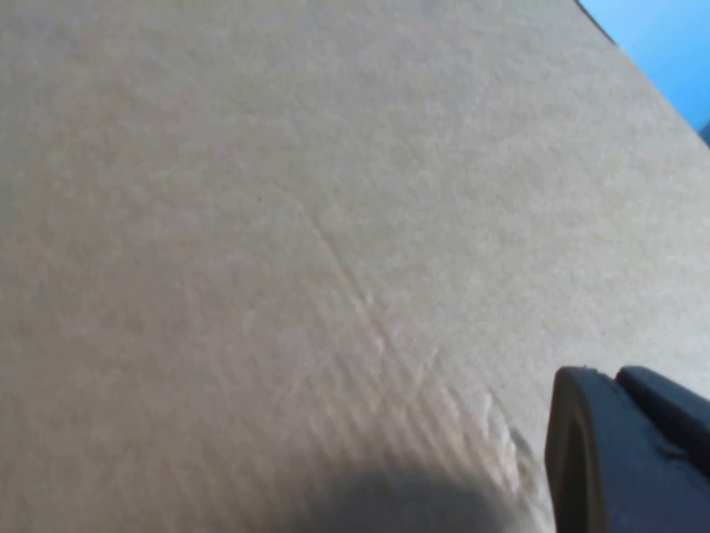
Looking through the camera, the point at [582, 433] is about 4 in away.
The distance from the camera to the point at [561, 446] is 4 in.
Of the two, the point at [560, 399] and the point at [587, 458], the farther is the point at [560, 399].
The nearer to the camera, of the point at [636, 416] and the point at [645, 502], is the point at [645, 502].
